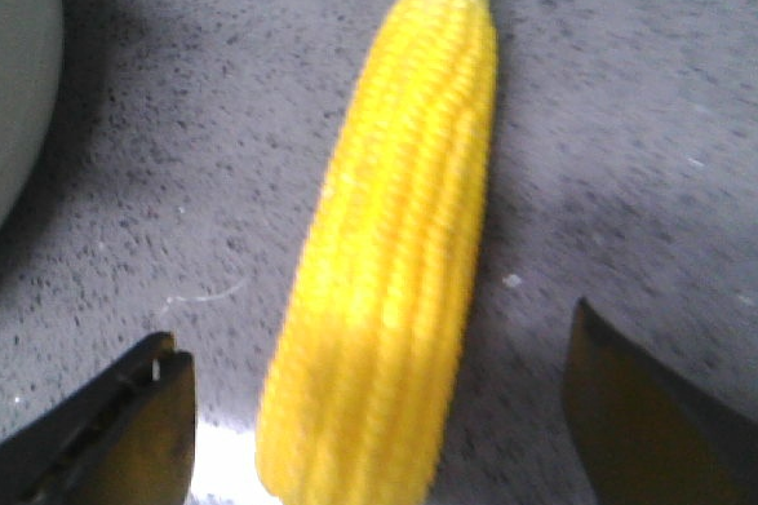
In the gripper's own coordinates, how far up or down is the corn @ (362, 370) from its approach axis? Down by 3.1 centimetres.
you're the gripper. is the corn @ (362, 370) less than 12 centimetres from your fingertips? Yes.
